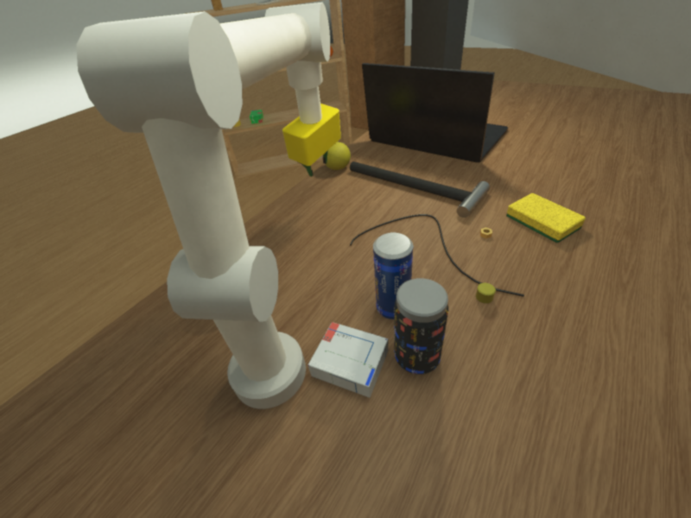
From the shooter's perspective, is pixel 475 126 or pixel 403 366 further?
pixel 475 126

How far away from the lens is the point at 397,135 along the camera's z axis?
943 millimetres

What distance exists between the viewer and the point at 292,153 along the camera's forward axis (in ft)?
2.15

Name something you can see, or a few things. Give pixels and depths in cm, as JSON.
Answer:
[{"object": "sponge", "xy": [545, 217], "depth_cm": 63.4}, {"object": "box", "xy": [349, 358], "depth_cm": 45.2}, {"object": "laptop", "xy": [431, 110], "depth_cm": 83.5}, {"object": "cylinder", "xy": [485, 293], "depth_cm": 52.1}]

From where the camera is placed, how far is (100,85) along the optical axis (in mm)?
235

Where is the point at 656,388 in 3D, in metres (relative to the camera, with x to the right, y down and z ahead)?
(0.375, 0.157, 0.415)

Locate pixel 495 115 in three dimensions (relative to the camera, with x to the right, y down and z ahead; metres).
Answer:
(0.466, -0.447, 1.067)

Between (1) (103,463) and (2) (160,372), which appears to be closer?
(1) (103,463)

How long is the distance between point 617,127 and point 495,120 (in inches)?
12.15

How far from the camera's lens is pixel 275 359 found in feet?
1.39

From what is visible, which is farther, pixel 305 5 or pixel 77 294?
pixel 77 294

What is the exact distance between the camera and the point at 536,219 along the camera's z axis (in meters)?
0.63

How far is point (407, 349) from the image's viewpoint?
0.42m

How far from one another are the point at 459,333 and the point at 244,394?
0.31 metres

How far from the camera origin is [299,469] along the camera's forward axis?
0.39 m

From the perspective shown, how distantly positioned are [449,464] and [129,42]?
473 mm

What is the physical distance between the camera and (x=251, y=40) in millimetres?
332

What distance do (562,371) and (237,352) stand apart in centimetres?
40.8
